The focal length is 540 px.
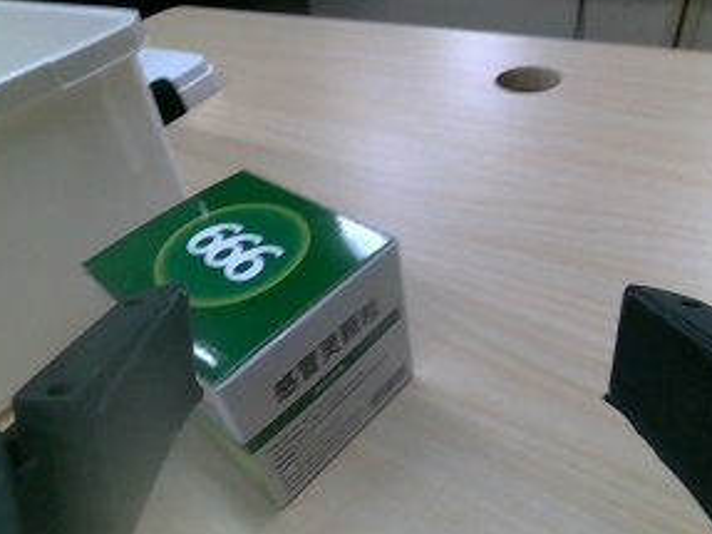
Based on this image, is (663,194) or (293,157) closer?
(663,194)

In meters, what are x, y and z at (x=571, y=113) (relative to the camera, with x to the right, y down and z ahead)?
(0.140, -0.100, 0.351)

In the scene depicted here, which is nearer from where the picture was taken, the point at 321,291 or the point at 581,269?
the point at 321,291

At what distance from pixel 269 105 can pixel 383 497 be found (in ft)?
1.121

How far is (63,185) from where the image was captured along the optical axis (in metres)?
0.227

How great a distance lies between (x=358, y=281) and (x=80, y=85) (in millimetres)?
146

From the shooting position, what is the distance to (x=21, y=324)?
0.231 meters

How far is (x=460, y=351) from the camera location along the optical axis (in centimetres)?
22.2

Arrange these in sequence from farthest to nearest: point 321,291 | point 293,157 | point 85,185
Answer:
point 293,157 > point 85,185 > point 321,291

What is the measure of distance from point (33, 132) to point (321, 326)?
0.471ft

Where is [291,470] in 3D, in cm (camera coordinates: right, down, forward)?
(-2.1, 6.8, 17.8)

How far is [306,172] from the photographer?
34.8 cm

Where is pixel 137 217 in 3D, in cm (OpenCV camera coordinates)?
(-10.7, -2.4, 26.3)

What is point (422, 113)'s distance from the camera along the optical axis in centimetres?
38.4

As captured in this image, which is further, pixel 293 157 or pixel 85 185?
pixel 293 157

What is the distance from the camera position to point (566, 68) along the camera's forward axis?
0.400 m

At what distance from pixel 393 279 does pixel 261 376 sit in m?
0.056

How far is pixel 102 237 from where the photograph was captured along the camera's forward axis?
25.1 cm

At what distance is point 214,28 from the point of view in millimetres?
619

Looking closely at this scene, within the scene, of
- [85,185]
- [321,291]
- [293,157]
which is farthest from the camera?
[293,157]

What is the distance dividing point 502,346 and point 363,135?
0.204 m

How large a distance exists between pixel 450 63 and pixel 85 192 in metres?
0.312

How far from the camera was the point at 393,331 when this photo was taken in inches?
7.59
